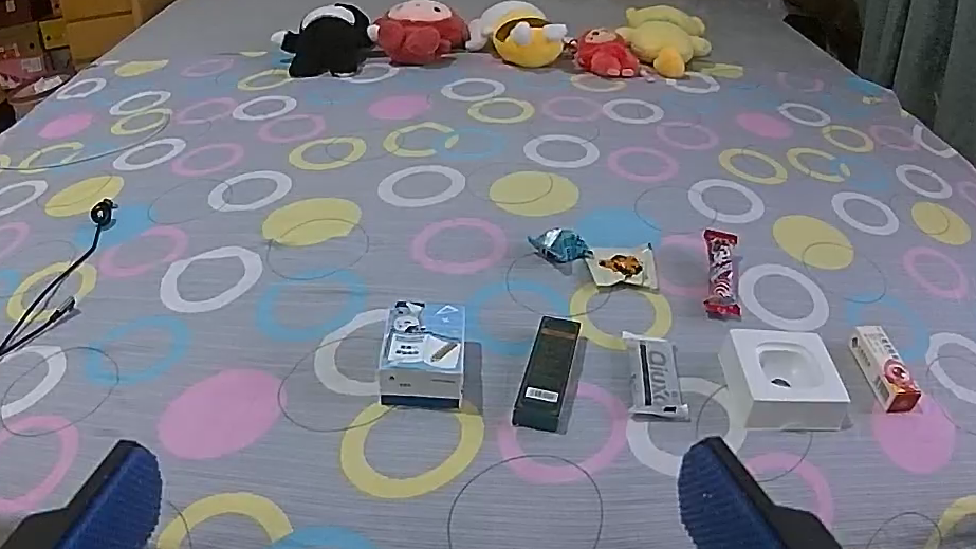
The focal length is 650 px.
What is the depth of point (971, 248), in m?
0.642
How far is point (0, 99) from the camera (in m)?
2.056
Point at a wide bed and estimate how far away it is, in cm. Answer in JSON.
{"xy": [319, 186], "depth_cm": 80.3}
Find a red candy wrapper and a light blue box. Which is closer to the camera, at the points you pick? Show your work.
Red candy wrapper: at (721, 271), depth ≈ 60.5 cm
Light blue box: at (422, 355), depth ≈ 48.8 cm
Compare the depths: 48.8 < 60.5
Closer: light blue box
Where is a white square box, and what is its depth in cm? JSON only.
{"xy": [785, 382], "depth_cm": 47.5}
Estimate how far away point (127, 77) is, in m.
1.216
